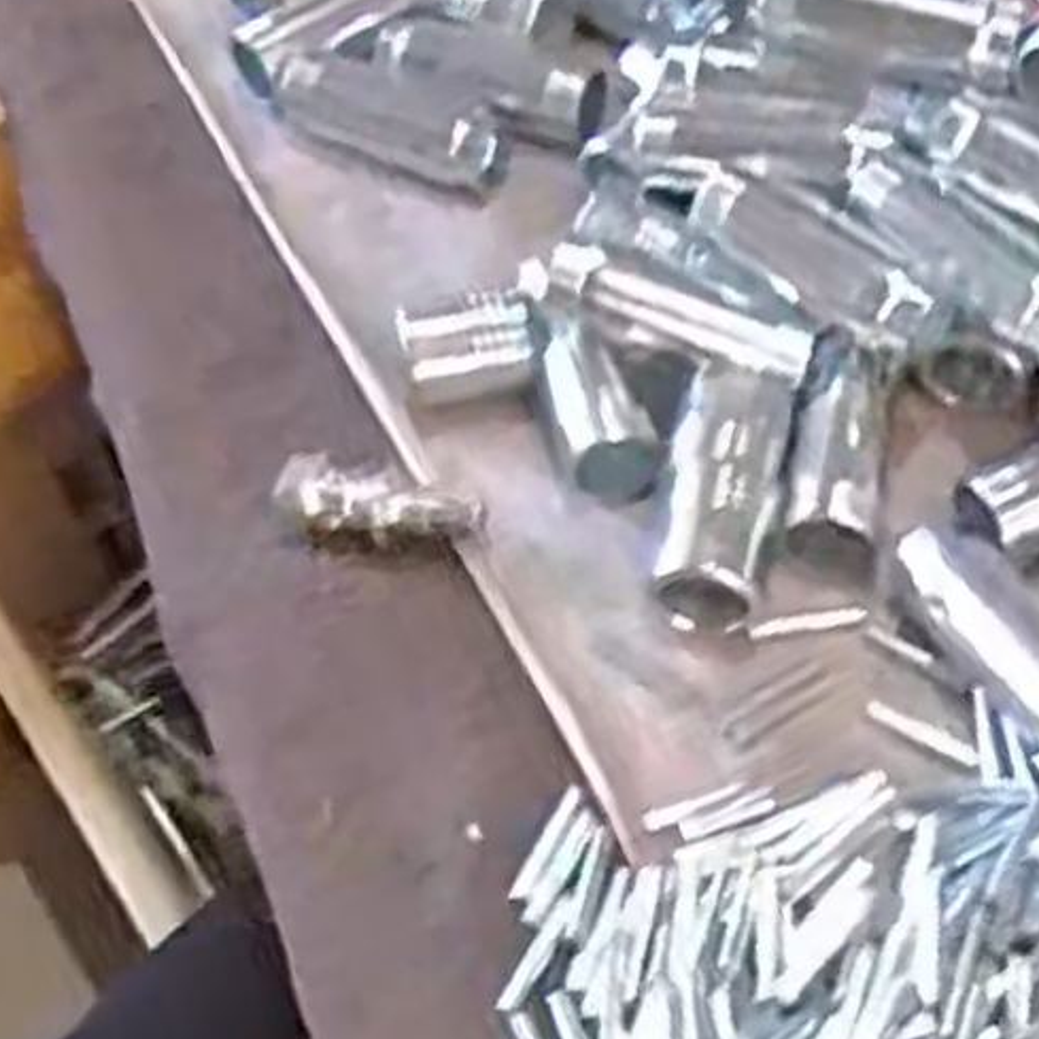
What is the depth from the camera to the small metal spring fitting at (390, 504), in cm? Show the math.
Opposite edges: (274, 481), (481, 531)
Actual size across the line of sight ≈ 5.3 cm
Apparent size = √((481 - 274)² + (531 - 481)²) = 213 px
Focal length ≈ 1580 px
Distance = focal length × actual size / apparent size = 1580 × 5.3 / 213 = 39.3 cm
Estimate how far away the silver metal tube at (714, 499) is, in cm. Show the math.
Opposite edges: (739, 370), (706, 629)
Actual size across the line of sight ≈ 6.4 cm
Apparent size = √((739 - 706)² + (629 - 370)²) = 261 px
Distance = focal length × actual size / apparent size = 1580 × 6.4 / 261 = 38.7 cm
